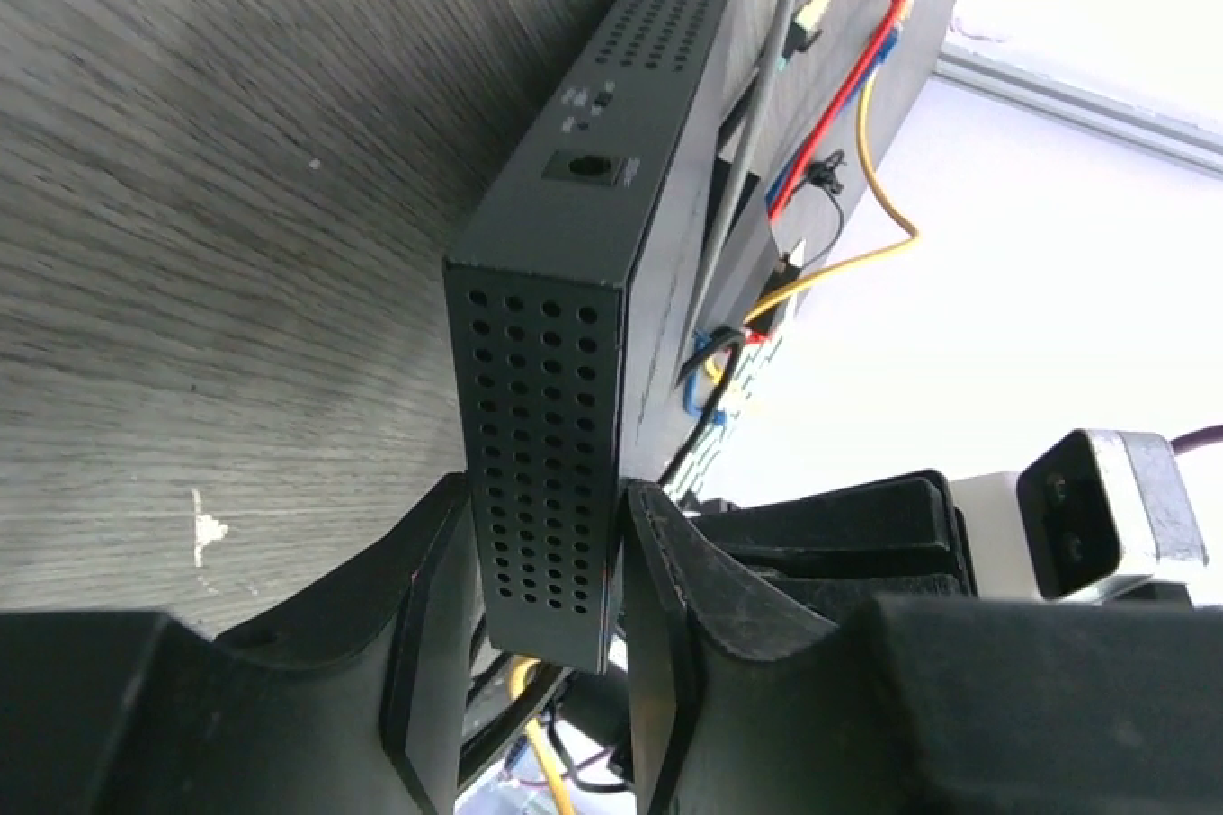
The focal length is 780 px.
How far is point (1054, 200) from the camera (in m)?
0.855
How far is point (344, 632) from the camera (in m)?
0.070
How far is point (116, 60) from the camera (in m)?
0.104
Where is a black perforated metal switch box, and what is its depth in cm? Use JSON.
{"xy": [574, 256], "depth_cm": 10.2}
